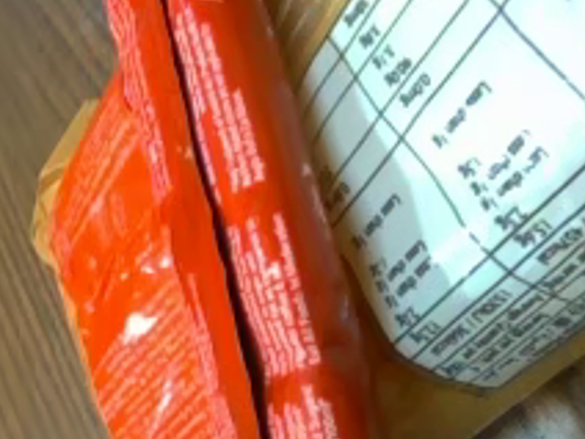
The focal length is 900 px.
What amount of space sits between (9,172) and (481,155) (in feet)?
0.555

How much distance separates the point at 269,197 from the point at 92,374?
0.204 ft

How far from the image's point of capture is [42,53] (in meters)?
0.214

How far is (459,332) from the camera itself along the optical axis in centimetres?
9.4

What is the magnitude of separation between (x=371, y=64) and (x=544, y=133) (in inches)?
0.83

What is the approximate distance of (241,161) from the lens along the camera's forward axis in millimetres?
98

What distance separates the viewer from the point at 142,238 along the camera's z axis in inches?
5.29

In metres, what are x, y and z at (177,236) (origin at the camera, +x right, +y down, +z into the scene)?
(-0.014, 0.002, 0.105)

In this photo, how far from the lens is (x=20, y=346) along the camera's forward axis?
23.3 cm

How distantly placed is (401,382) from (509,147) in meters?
0.029

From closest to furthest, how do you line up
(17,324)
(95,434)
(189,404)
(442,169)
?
(442,169), (189,404), (95,434), (17,324)

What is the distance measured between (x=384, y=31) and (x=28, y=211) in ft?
0.494

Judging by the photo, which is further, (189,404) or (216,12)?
(189,404)

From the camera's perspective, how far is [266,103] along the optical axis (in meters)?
0.099

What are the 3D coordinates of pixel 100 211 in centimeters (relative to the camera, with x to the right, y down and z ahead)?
(-3.1, -0.1, 14.4)

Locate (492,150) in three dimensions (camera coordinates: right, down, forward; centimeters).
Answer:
(1.8, -0.6, 8.7)

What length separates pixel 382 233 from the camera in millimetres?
98

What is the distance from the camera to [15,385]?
238 mm

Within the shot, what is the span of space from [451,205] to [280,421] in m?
0.028

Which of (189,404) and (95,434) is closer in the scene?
(189,404)

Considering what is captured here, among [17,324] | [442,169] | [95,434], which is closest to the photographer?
[442,169]

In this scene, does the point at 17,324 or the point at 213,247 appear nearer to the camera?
the point at 213,247

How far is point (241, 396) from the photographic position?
9.7cm
